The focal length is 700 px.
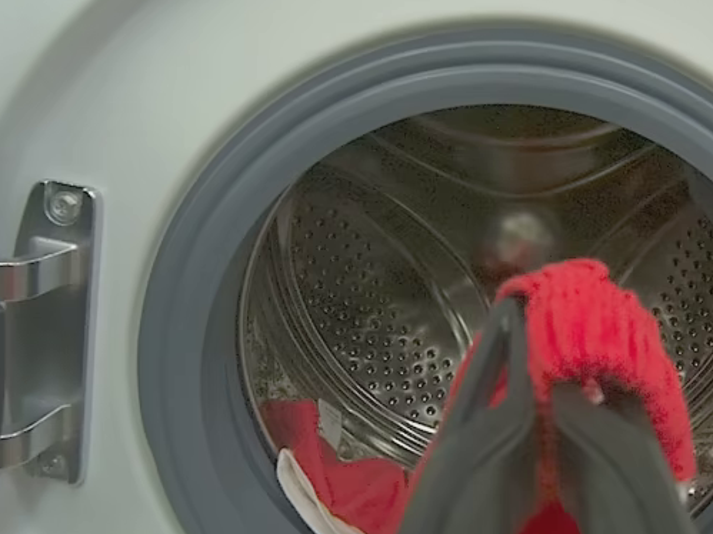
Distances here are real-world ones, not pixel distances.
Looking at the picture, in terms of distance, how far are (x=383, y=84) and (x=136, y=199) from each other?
4.38 inches

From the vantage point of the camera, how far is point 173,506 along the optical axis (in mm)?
352

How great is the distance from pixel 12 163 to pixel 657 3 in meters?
0.255

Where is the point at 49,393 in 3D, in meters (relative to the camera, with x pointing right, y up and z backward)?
(-0.122, -0.051, -0.341)

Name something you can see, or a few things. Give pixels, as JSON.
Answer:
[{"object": "clothes", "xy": [593, 331]}]

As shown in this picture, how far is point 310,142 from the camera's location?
0.284m

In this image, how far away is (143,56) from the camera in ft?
0.927

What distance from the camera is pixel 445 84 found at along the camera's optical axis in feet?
0.859

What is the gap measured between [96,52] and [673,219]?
0.404 metres

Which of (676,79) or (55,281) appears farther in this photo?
(55,281)

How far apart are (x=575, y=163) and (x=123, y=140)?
0.327 metres

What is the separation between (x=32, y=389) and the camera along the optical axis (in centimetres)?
33.7

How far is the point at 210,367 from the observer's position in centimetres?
34.7

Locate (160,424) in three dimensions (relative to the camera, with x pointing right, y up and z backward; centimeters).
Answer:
(-7.9, -6.7, -34.1)

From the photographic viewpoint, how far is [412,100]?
10.49 inches

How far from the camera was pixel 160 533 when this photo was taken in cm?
36.0
